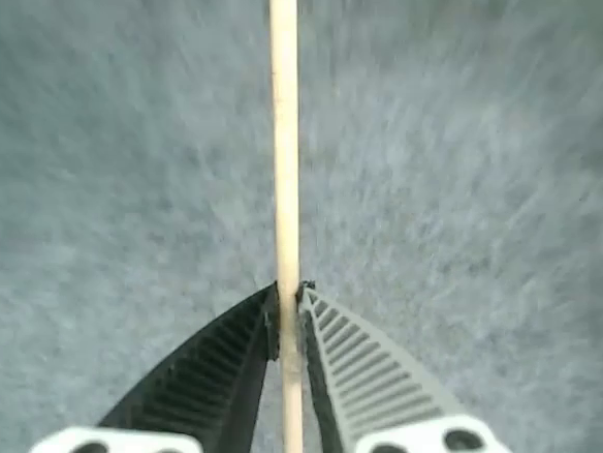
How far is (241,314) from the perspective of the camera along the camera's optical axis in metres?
0.116

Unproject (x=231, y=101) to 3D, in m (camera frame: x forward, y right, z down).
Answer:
(0.196, -0.029, -0.052)

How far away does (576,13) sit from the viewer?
17.8 centimetres

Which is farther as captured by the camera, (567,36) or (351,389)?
(567,36)

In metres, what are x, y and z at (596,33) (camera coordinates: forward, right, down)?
(0.178, 0.113, -0.074)

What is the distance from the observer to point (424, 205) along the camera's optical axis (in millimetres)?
194

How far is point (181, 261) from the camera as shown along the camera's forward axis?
0.206 meters

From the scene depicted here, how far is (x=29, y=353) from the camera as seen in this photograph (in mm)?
218

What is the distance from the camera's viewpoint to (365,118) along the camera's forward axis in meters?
0.191

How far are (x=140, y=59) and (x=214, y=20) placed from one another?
0.115 feet

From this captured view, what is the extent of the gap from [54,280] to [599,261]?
235 mm

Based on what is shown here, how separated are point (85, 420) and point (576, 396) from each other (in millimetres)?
220

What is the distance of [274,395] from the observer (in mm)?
208

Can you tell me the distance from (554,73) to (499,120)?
0.027m

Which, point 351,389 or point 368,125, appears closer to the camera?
point 351,389

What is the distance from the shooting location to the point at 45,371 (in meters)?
0.218

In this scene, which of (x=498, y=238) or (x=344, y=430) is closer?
(x=344, y=430)

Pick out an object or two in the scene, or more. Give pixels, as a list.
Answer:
- single chopstick (282,138)
